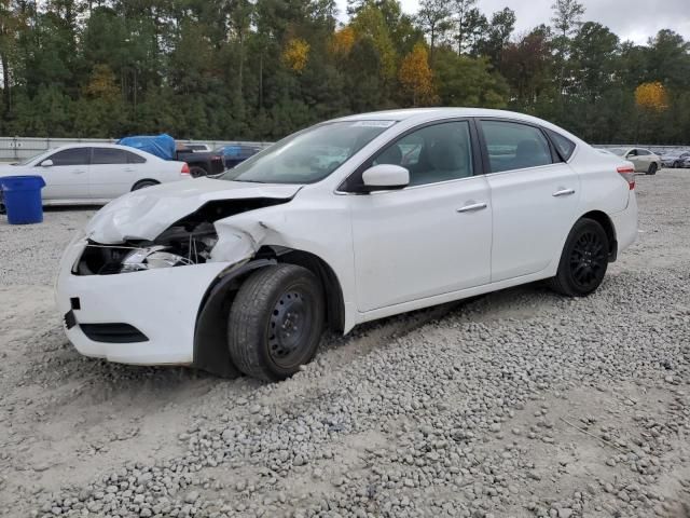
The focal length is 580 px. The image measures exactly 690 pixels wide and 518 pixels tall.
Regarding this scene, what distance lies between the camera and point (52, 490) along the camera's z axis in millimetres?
2508

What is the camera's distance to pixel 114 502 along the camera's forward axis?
2420 mm

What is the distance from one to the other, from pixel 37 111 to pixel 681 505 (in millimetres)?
50711

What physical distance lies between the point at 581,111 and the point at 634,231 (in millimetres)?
77153

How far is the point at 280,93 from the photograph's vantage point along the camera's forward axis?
61.6 m

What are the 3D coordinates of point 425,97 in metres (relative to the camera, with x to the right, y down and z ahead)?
(10.33, -20.72, 74.94)

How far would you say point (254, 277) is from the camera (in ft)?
10.8

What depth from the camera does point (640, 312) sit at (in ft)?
15.3

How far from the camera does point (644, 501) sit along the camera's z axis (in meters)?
2.40

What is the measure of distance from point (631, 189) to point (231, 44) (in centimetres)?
5965

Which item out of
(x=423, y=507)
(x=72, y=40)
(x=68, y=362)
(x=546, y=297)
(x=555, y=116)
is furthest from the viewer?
(x=555, y=116)

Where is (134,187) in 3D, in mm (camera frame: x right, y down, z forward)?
(-4563, -1552, 12617)

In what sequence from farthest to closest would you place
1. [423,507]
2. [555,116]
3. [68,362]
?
[555,116], [68,362], [423,507]

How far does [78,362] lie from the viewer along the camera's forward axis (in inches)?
150

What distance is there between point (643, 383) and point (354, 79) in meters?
69.5

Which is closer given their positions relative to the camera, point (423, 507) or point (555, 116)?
point (423, 507)

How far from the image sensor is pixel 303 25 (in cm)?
6638

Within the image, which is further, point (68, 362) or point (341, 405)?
point (68, 362)

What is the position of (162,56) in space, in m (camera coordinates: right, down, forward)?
(-17.01, -18.82, 54.25)

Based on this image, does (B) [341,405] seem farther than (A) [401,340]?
No

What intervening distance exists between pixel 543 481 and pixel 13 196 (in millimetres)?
10302

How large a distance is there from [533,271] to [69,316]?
10.9 feet

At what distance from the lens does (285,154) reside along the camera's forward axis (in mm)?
4332
